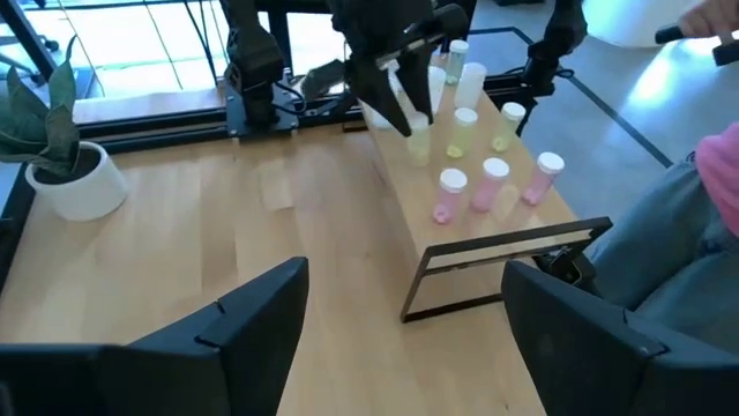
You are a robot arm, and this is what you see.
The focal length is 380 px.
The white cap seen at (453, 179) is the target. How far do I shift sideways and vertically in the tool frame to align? 0.069 metres right / 0.042 metres down
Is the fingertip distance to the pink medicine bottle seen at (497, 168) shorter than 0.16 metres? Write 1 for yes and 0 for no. 0
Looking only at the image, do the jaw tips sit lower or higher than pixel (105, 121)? lower
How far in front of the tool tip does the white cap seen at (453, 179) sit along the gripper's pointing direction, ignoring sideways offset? 0.264 metres
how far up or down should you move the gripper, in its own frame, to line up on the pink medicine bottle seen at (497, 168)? 0.035 metres down
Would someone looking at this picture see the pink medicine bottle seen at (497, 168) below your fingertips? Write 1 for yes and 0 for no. 0
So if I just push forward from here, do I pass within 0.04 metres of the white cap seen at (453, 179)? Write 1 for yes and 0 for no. 0
